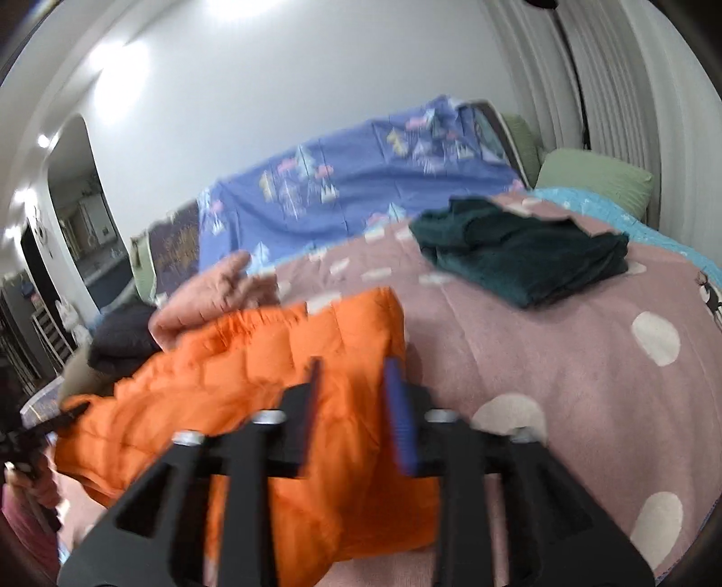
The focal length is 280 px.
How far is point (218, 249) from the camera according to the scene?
3.778 feet

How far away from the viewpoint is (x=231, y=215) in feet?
3.835

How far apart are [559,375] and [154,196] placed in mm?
1886

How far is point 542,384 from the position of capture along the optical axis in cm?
18.9

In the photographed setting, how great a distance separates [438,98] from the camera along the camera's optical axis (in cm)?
97.7

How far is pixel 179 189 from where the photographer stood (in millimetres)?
1248

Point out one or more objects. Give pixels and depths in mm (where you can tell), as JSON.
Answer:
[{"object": "dark green garment", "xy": [524, 253], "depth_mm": 304}, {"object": "jacket", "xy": [271, 361]}]

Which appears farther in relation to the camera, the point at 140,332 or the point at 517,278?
the point at 140,332

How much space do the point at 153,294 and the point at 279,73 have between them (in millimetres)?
1386

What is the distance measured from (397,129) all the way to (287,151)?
49.5 cm

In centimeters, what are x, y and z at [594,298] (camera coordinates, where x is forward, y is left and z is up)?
(23.3, -27.3, -0.4)

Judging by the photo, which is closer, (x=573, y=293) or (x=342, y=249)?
(x=573, y=293)

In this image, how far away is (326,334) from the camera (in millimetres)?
235

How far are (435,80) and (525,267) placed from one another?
1.268m

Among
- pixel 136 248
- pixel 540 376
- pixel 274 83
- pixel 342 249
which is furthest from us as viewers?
pixel 136 248

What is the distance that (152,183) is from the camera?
124.2cm

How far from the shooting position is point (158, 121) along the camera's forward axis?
108.3 cm

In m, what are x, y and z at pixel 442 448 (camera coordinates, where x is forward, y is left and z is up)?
(0.065, -0.023, -0.041)
